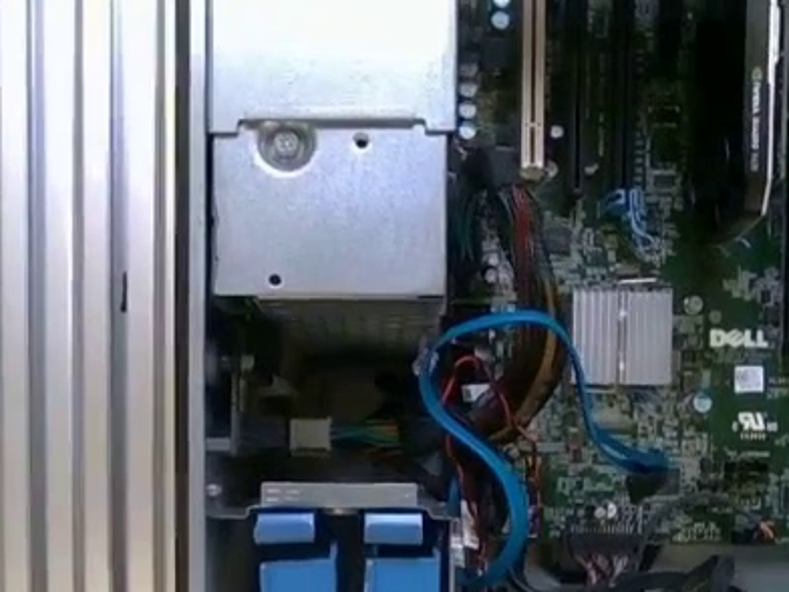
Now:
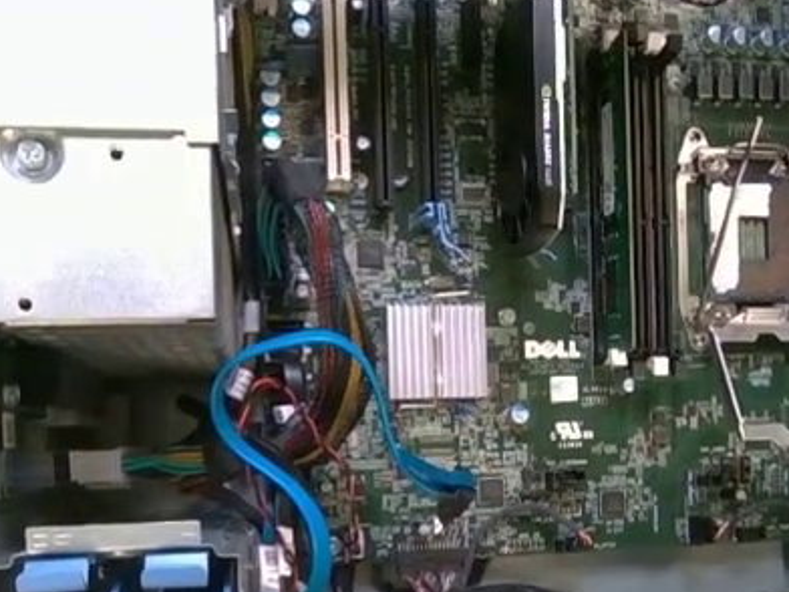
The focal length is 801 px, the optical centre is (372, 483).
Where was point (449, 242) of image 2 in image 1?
[639, 229]
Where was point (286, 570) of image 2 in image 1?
[472, 542]
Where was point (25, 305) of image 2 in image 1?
[275, 280]
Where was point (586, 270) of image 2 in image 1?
[779, 258]
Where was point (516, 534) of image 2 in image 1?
[691, 523]
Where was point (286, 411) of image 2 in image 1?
[476, 390]
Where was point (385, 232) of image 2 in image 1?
[572, 219]
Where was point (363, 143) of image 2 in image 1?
[556, 132]
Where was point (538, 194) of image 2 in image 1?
[743, 179]
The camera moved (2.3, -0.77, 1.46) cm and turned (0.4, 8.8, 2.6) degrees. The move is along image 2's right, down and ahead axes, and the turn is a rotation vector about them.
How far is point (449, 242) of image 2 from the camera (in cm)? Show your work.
In image 1: (639, 229)
Lens distortion: small
Without the rotation = (639, 229) rotated by (-0.4, -8.8, -2.6) degrees = (497, 236)
Disparity in x = 497 - 449 = 48 px
Pixels from centre = 497 - 372 = 125 px
Depth = (focal length × move right - pixels from centre × move ahead) / disparity = (801 × 2.3 - 125 × 1.46) / 48 = (1842.3 - 182.5) / 48 = 1659.8 / 48 = 34.6 cm
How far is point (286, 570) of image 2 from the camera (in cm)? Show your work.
In image 1: (472, 542)
Lens distortion: small
Without the rotation = (472, 542) rotated by (-0.4, -8.8, -2.6) degrees = (351, 545)
Disparity in x = 351 - 286 = 65 px
Pixels from centre = 351 - 372 = -21 px
Depth = (focal length × move right - pixels from centre × move ahead) / disparity = (801 × 2.3 - (-21) × 1.46) / 65 = (1842.3 - (-30.66)) / 65 = 1872.96 / 65 = 28.8 cm
